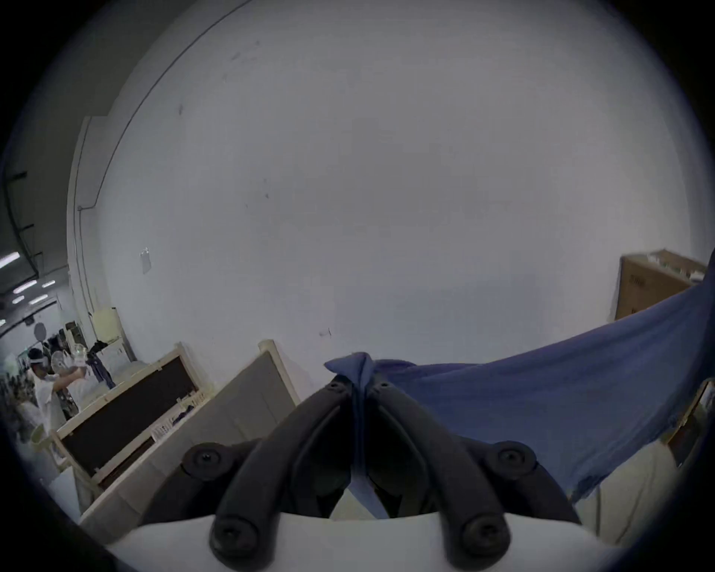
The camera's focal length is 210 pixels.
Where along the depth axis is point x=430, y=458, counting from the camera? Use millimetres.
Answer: I'd estimate 47 millimetres.
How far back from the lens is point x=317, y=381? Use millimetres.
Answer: The camera is 843 millimetres from point x=317, y=381.
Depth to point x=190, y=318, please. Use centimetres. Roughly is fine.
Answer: Roughly 99 centimetres from the viewpoint.
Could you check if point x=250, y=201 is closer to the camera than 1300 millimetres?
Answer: yes
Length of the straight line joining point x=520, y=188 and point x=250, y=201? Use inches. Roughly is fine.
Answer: Straight line: 36 inches.
